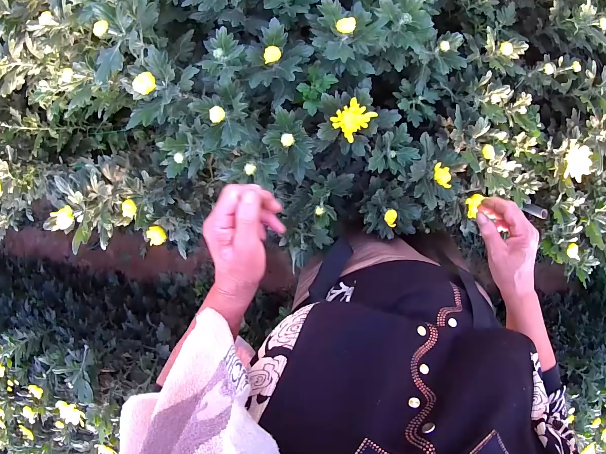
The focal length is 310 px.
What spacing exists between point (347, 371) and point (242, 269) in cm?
15.9

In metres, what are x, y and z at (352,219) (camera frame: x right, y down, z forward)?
(0.091, -0.015, 0.574)

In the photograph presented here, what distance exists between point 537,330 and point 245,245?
1.290ft

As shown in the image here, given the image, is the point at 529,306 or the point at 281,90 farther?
the point at 281,90

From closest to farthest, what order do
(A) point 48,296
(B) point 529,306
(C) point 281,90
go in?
(B) point 529,306
(C) point 281,90
(A) point 48,296

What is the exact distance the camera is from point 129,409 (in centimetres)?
24.1

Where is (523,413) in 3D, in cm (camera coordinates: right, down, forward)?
(18.4, 15.7, 17.7)

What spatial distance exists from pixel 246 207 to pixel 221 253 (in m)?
0.055

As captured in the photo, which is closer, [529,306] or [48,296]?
[529,306]

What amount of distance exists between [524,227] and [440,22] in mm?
513

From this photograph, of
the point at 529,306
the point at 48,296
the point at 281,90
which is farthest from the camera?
the point at 48,296

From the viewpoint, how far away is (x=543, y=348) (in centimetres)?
30.6

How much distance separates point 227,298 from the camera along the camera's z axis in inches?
13.09

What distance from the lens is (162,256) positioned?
4.045ft

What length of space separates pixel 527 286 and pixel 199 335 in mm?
407

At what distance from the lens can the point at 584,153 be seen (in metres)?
0.339

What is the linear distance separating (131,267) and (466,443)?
1457 mm

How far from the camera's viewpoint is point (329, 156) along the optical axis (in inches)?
19.50

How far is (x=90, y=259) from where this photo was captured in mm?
1288

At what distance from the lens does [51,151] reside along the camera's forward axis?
61.1 centimetres

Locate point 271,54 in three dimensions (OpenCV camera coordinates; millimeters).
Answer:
(-40, -214, 343)

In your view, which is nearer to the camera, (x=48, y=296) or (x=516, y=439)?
(x=516, y=439)

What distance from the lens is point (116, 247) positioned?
1328mm
